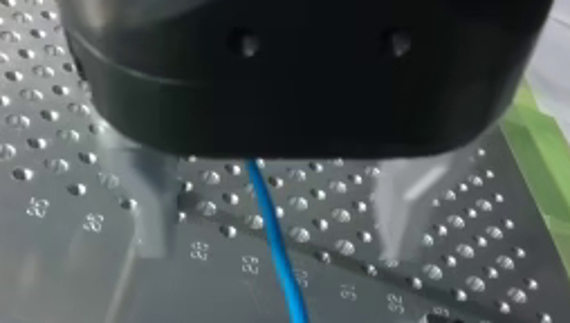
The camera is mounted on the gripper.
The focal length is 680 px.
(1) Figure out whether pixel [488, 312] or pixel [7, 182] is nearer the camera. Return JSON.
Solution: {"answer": "pixel [7, 182]"}
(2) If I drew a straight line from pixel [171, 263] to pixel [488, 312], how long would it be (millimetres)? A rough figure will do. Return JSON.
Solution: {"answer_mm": 134}
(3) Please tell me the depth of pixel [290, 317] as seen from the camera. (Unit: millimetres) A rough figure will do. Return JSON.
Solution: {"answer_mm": 238}
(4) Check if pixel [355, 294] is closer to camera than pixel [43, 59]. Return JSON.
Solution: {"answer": true}
